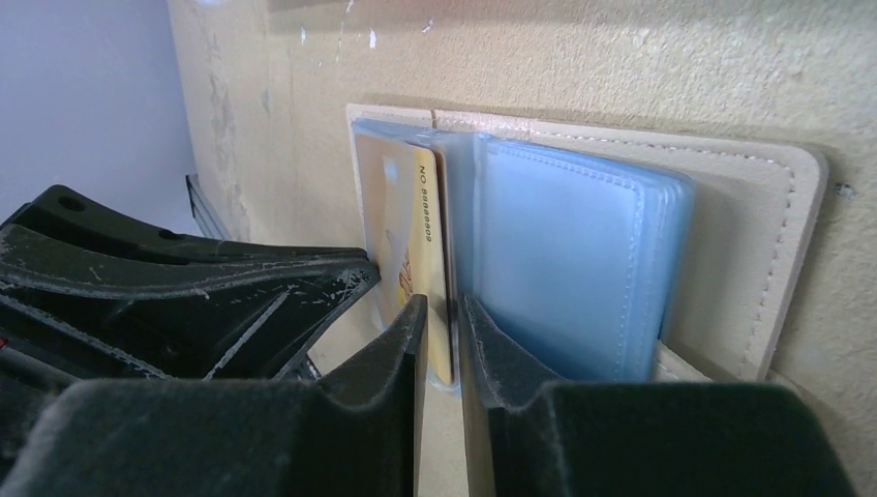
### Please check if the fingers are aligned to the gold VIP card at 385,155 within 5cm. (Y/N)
Y.

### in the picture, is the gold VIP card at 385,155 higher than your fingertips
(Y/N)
Y.

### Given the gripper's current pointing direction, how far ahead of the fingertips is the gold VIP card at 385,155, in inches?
1.8

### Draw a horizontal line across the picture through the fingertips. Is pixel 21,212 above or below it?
Above.

